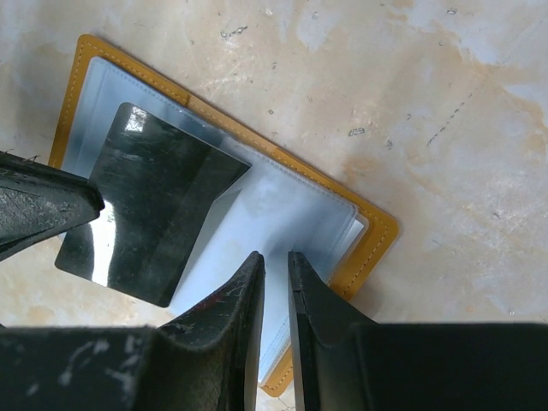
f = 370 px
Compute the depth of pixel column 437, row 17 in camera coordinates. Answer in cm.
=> 12.1 cm or so.
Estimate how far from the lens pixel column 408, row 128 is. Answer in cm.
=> Its depth is about 13.2 cm.
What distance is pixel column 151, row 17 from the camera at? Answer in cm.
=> Roughly 15.7 cm from the viewpoint.
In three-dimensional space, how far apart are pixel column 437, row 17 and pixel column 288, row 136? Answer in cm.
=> 6.6 cm or so.
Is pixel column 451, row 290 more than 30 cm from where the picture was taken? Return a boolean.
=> False
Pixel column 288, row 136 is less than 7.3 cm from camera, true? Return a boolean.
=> False
